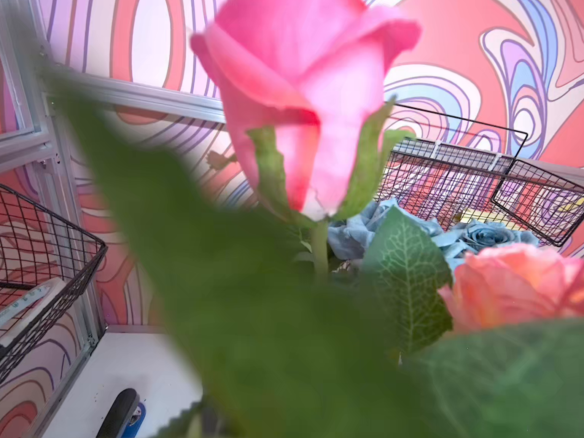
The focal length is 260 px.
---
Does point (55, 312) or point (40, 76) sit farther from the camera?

point (40, 76)

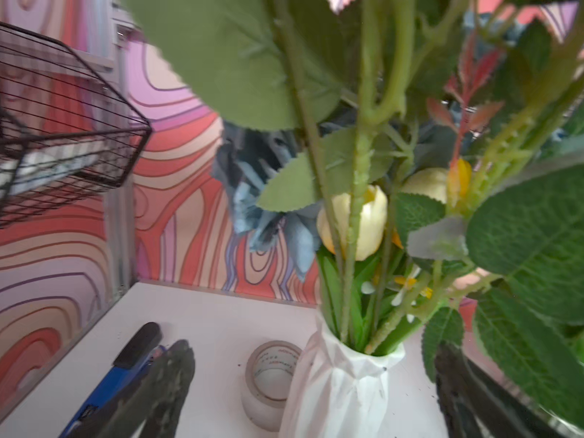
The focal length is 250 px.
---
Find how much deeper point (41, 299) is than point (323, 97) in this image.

12 inches

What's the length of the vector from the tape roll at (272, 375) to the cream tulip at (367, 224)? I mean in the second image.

14 inches

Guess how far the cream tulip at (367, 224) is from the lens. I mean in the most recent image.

4 inches

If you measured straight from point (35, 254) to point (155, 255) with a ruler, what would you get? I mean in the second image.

8 inches

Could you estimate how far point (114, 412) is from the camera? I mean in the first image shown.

15 inches

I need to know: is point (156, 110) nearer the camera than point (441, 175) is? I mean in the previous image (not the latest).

yes

